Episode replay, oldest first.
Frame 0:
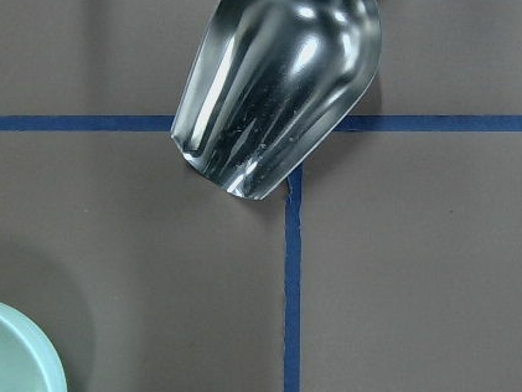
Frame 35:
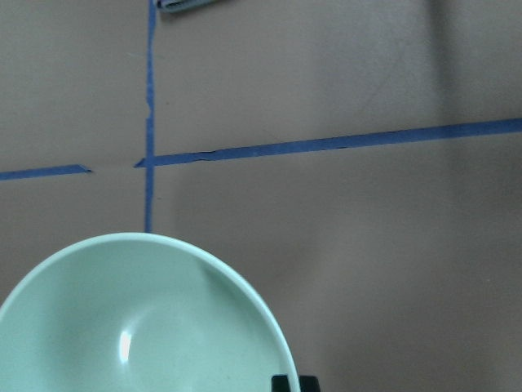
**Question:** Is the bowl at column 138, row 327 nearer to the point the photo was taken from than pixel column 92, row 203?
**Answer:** Yes.

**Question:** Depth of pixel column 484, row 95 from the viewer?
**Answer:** 284 mm.

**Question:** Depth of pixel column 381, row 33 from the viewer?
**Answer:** 315 mm.

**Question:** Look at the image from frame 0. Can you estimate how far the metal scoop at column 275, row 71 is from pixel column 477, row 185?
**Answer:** 140 mm.

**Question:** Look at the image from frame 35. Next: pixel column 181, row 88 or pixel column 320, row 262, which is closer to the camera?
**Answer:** Pixel column 320, row 262.

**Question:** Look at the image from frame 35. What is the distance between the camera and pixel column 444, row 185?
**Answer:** 288 mm.

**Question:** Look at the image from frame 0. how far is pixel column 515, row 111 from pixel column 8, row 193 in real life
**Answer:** 325 mm.

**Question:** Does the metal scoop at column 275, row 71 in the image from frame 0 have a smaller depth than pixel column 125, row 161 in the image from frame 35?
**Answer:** Yes.

